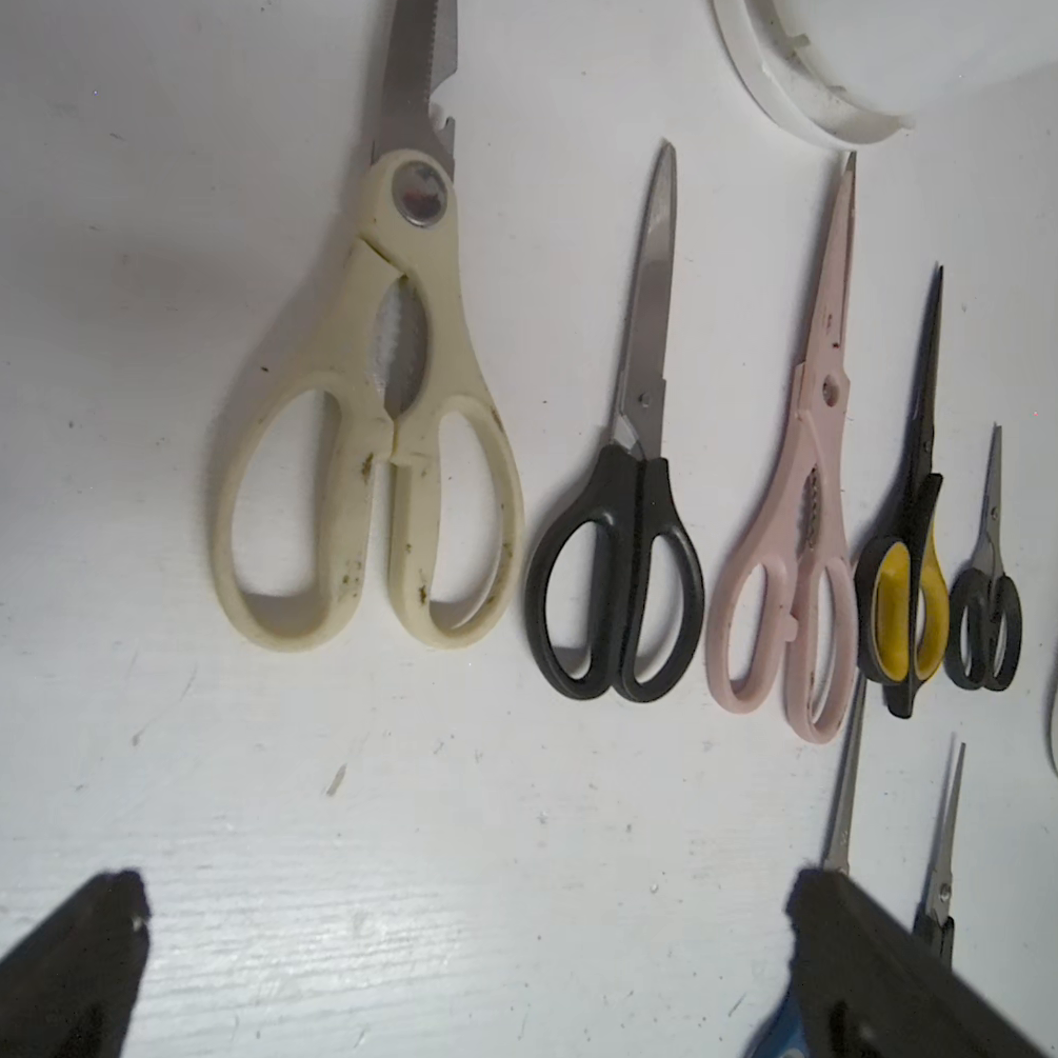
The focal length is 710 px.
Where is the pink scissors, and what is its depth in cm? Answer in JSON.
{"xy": [794, 545], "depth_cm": 26.9}
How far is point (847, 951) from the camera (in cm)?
8.3
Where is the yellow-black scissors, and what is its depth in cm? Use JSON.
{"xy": [899, 580], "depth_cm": 29.0}
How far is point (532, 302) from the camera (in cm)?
21.3
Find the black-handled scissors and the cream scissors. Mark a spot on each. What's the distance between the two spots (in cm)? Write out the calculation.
Black-handled scissors: pixel (983, 651), depth: about 32.8 cm
Cream scissors: pixel (401, 246), depth: about 18.0 cm
Gap across the image: about 28.5 cm
Depth gap = 32.8 - 18.0 = 14.8 cm
Distance = sqrt(gap across the image^2 + depth gap^2) = sqrt(28.5^2 + 14.8^2) = 32.1 cm
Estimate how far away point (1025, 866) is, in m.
0.368
